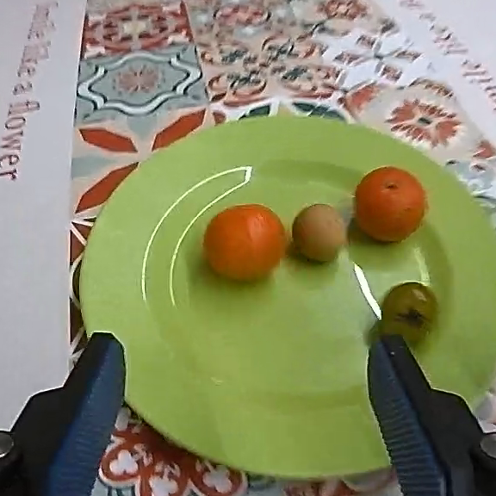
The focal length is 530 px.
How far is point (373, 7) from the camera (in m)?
0.50
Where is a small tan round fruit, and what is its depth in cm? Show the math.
Pixel: (321, 232)
Edge pixels: (299, 213), (339, 253)
Apparent size = √((339 − 299)² + (253 − 213)²) = 57 px
Physical size ≈ 2.8 cm
Distance = focal length × physical size ÷ apparent size = 530 × 2.8 ÷ 57 = 26.0 cm
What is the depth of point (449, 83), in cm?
40.8
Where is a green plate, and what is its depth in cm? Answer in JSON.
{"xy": [254, 376], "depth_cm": 23.4}
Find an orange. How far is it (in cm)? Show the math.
Pixel: (244, 240)
Edge pixels: (203, 242), (285, 242)
Apparent size = 285 − 203 = 82 px
Physical size ≈ 3.9 cm
Distance = focal length × physical size ÷ apparent size = 530 × 3.9 ÷ 82 = 25.2 cm
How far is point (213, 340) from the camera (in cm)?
24.6
